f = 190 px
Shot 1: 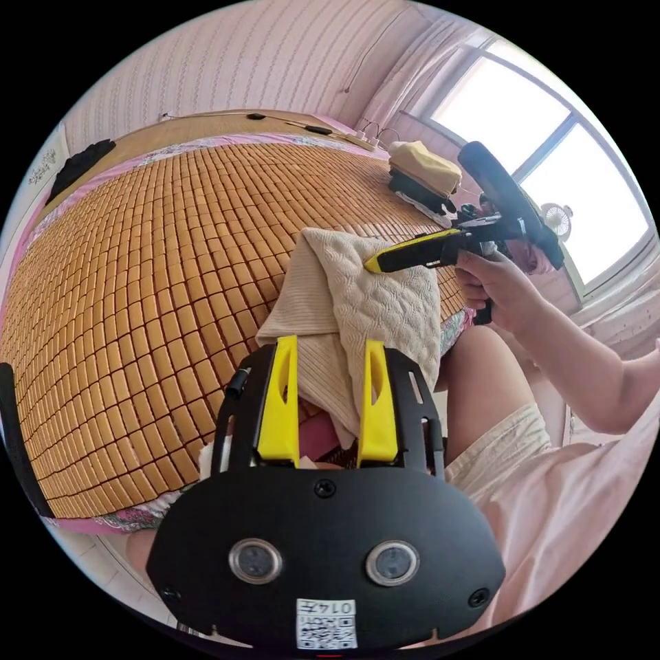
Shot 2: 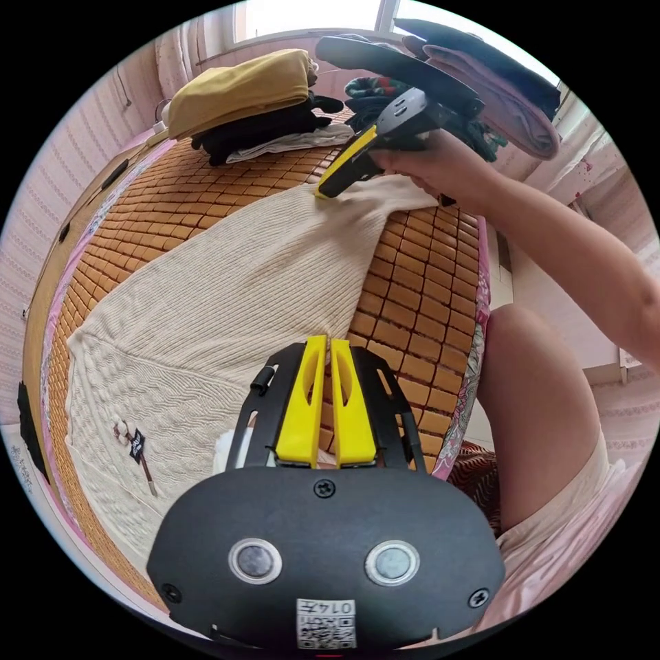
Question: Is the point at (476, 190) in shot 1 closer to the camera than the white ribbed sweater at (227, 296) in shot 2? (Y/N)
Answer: N

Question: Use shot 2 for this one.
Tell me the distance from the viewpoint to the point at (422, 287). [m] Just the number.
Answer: 0.221

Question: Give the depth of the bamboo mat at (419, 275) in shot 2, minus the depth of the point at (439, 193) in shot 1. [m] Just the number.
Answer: -0.290

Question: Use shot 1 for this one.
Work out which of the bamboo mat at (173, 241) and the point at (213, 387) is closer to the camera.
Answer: point at (213, 387)

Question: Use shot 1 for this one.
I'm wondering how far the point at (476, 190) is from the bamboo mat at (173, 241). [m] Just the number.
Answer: 1.810

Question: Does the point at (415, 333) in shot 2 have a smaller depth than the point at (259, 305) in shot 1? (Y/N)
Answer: Y

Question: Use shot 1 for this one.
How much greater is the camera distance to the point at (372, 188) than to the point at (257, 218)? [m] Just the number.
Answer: 0.234

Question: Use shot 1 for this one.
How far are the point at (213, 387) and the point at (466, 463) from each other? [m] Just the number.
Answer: 0.383

